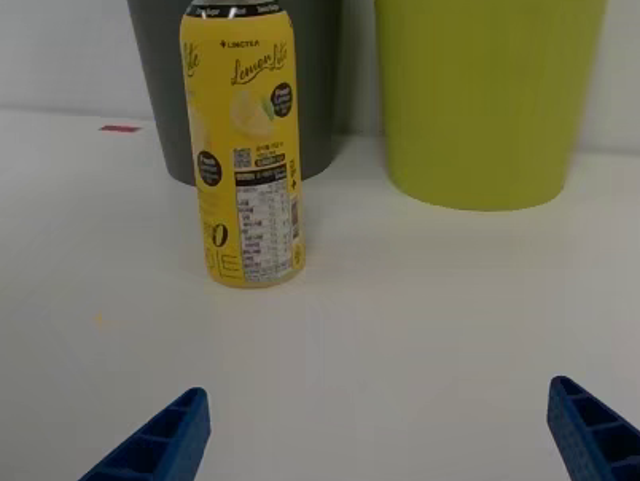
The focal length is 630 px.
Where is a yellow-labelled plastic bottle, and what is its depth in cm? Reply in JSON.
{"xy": [244, 126], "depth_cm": 34.2}
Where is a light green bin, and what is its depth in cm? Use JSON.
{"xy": [492, 51], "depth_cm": 44.1}
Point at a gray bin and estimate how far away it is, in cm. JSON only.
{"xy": [316, 11], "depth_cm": 49.4}
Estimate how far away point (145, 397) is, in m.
0.300
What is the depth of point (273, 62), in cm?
33.6
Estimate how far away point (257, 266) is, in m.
0.380
